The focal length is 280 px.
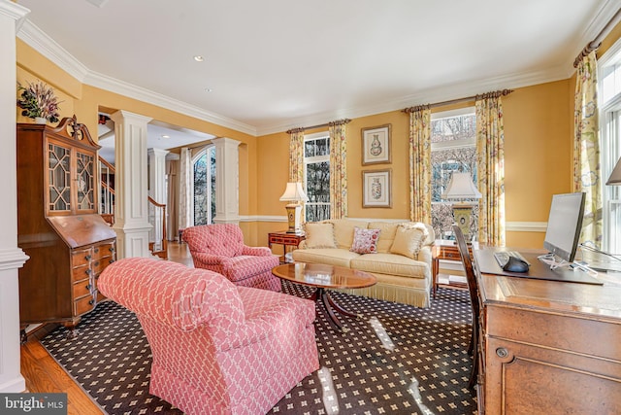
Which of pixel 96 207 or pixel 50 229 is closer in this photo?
pixel 50 229

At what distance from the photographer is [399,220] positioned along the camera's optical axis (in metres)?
4.63

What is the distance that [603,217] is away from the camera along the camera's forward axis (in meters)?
2.65

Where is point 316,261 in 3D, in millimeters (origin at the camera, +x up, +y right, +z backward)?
(-770, 89, -3938)

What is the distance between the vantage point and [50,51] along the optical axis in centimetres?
296

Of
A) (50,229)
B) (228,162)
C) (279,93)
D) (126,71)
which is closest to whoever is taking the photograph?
(50,229)

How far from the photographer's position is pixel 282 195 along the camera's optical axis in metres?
5.52

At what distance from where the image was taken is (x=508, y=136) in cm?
379

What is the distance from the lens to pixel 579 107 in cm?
291

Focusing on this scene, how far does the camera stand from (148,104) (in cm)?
430

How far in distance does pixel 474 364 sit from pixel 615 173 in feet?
4.49

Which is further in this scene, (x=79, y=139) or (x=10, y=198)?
(x=79, y=139)

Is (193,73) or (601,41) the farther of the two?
(193,73)

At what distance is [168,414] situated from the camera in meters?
1.59

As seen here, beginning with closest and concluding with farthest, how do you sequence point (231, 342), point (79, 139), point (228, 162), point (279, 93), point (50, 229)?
point (231, 342), point (50, 229), point (79, 139), point (279, 93), point (228, 162)

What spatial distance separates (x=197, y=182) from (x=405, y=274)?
22.9 ft

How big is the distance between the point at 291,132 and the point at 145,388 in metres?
4.79

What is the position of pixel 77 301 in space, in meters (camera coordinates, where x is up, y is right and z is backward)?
(-0.89, -2.20, -2.62)

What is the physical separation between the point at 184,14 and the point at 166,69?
1.26 meters

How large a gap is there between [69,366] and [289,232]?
343cm

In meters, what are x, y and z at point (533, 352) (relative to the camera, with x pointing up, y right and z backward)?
(-0.57, 0.87, -1.09)

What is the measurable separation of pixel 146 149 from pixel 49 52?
4.89 feet

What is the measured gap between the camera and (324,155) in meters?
5.61
